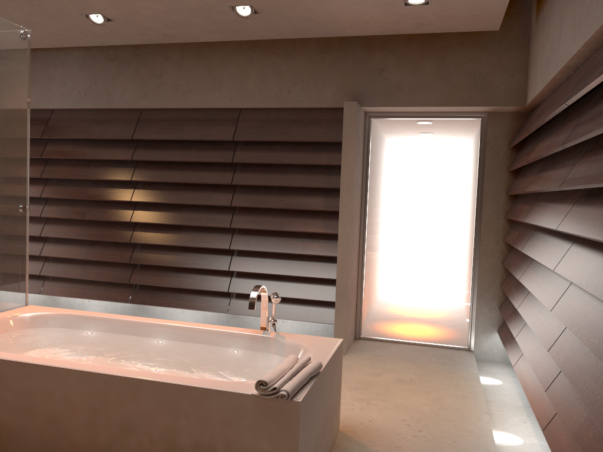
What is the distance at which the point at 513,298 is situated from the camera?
363cm

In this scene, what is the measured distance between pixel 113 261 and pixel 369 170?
8.19 feet

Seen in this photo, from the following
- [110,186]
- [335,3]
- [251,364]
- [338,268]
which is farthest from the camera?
[110,186]

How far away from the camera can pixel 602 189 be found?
2090 millimetres

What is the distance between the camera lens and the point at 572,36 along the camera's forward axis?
8.61ft

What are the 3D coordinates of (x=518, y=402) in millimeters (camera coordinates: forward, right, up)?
(3493, 1451, -1183)

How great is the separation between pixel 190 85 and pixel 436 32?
2.15 metres

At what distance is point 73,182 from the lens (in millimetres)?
5021

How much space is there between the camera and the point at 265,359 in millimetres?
2650

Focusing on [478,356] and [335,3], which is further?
[478,356]

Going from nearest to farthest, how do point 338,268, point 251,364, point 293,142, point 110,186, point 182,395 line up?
point 182,395
point 251,364
point 338,268
point 293,142
point 110,186

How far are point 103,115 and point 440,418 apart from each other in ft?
13.0

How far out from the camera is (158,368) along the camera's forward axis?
247 cm

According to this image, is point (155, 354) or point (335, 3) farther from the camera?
point (335, 3)

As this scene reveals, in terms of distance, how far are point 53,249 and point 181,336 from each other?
277 cm

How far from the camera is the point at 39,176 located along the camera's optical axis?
5018 mm

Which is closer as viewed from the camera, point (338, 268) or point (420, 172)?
point (338, 268)

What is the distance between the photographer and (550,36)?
318 centimetres

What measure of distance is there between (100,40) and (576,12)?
3617mm

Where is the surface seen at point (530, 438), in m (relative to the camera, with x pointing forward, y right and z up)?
(2.97, 1.31, -1.21)

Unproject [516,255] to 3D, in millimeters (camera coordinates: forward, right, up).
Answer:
(3888, 1602, -221)

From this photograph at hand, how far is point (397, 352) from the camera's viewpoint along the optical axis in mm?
4301

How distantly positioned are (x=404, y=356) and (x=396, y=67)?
2321 mm
